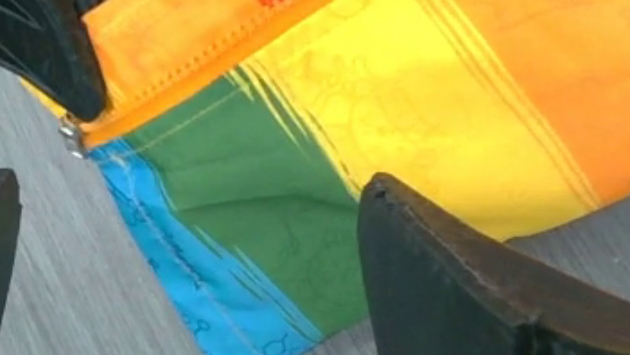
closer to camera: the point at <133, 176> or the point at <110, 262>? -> the point at <133, 176>
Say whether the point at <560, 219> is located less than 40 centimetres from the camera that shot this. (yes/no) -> yes
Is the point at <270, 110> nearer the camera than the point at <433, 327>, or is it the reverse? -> the point at <433, 327>
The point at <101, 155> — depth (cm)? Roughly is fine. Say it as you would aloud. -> twenty-six centimetres
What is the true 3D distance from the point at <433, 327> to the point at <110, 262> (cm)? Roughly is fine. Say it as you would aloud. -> twenty-three centimetres
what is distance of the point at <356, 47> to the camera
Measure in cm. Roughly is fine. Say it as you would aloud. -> twenty-three centimetres
